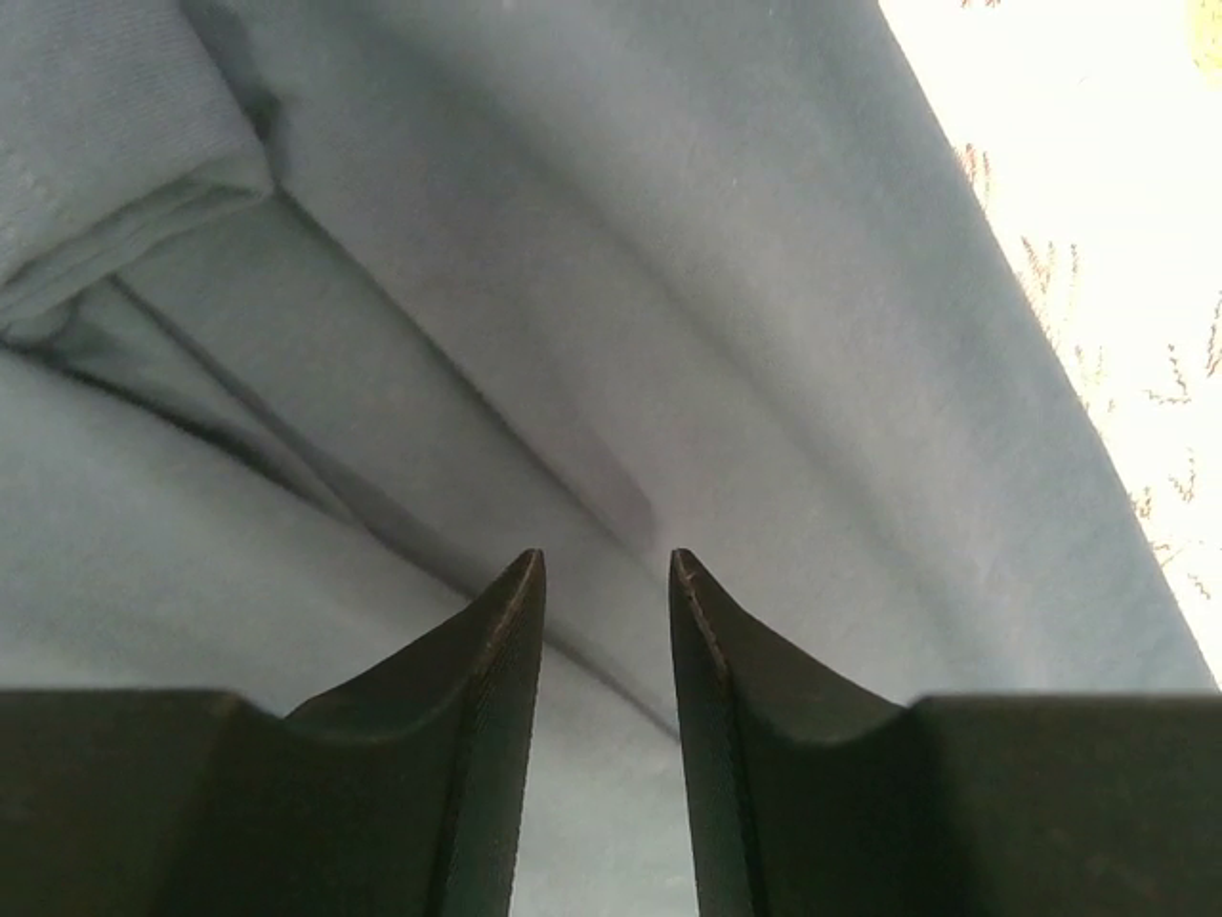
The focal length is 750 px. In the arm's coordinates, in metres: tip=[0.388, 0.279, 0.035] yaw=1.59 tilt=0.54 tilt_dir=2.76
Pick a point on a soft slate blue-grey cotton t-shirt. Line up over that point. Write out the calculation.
Soft slate blue-grey cotton t-shirt: pixel (392, 295)
Going straight down, the gripper lands at: (586, 522)
Gap right in the picture: about -0.036 m
Gap up in the picture: about 0.052 m
Picture right, in the arm's axes = (cos(yaw), sin(yaw)) = (cos(1.59), sin(1.59)) = (-0.019, 1.000)
Picture up, in the arm's axes = (-sin(yaw), cos(yaw)) = (-1.000, -0.019)
Move = gap right * picture right + gap up * picture up = -0.036 * (-0.019, 1.000) + 0.052 * (-1.000, -0.019) = (-0.051, -0.037) m
Goal = tip + move = (0.388, 0.279) + (-0.051, -0.037) = (0.337, 0.242) m
Distance to move = sqrt((-0.051)^2 + (-0.037)^2) = 0.063 m
Lined up to begin with (within 0.02 m)? 0.063 >= 0.02, so no
